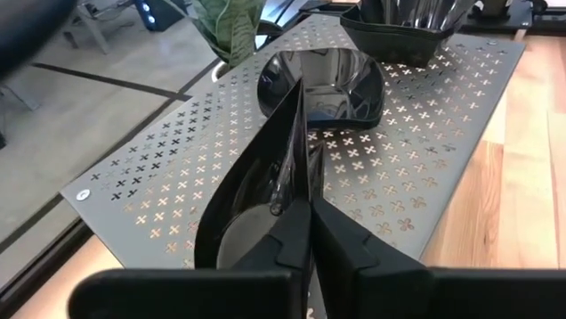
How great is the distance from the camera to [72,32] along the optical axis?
3.185 meters

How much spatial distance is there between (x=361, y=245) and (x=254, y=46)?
35.9 centimetres

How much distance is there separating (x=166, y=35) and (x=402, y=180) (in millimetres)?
3273

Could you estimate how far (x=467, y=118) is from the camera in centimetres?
19.1

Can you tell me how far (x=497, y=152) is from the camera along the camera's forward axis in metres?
0.334

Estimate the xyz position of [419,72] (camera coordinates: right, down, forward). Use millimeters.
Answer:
(112, -71, 236)

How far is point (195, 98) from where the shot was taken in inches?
10.15

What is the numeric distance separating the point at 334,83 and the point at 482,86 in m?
0.110

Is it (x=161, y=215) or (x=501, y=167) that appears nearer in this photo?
(x=161, y=215)

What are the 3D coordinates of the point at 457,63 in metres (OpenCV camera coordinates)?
(0.144, -0.079, 0.235)

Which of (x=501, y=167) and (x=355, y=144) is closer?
(x=355, y=144)

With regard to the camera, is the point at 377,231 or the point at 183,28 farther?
the point at 183,28

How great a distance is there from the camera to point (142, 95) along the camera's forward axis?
212.2cm

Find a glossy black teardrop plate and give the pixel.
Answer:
[256, 204]

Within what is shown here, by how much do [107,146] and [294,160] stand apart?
1.968 m

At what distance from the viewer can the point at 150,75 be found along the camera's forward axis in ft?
7.662

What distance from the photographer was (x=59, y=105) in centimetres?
221.2

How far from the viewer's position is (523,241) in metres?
0.261
